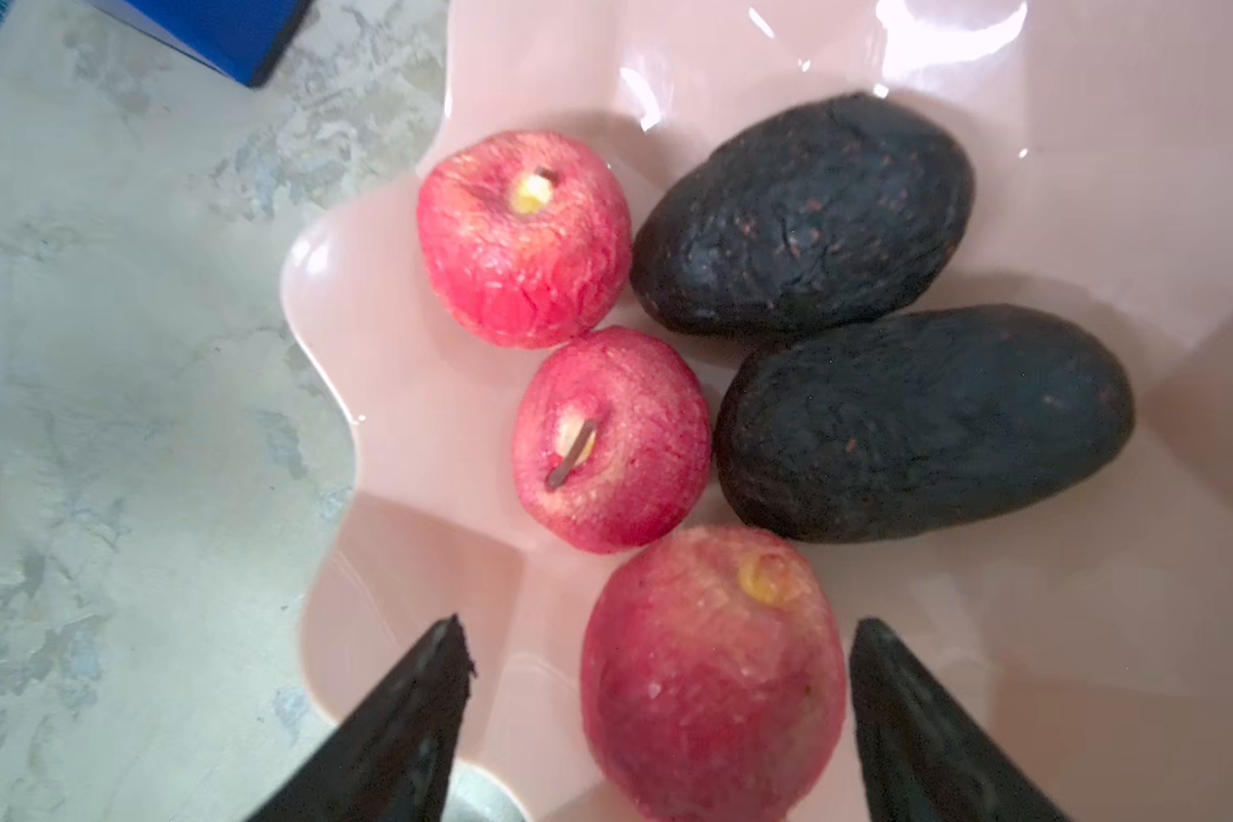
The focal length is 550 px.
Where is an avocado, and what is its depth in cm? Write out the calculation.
Position in the image: (806, 233)
Edge pixels: (778, 113), (823, 328)
Size in pixels = √((823 - 778)² + (328 - 113)²) = 220 px
True size ≈ 5.1 cm
Distance = focal length · true size / size in pixels = 550 · 5.1 / 220 = 12.8 cm
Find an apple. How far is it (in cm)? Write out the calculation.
Position in the image: (522, 209)
Edge pixels: (426, 262), (629, 215)
Size in pixels = √((629 - 426)² + (262 - 215)²) = 208 px
True size ≈ 5.2 cm
Distance = focal length · true size / size in pixels = 550 · 5.2 / 208 = 13.8 cm
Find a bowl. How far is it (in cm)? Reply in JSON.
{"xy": [1134, 622], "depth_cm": 11.8}
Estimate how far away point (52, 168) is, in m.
0.299
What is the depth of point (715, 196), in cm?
14.1
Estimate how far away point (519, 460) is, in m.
0.142
